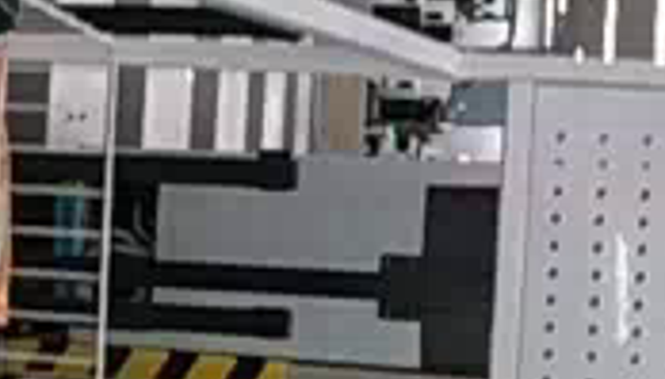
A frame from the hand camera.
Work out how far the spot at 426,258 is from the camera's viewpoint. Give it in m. approximately 1.405 m
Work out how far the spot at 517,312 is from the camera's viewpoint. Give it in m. approximately 0.479 m
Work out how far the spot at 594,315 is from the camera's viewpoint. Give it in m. approximately 0.479 m
